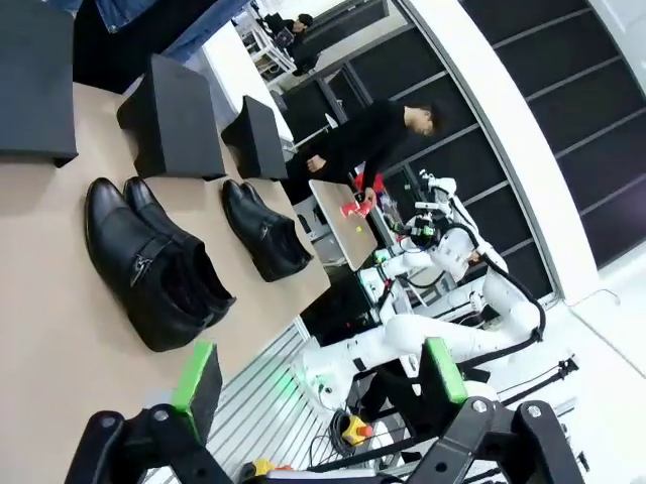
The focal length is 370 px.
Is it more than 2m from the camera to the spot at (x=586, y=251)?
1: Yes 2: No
1
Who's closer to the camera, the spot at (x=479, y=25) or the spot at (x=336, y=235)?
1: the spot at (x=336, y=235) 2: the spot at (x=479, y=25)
1
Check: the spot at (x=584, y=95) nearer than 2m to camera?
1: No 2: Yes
1
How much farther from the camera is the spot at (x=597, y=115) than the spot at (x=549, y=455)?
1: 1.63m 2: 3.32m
2
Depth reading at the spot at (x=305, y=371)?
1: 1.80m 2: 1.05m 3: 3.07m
2
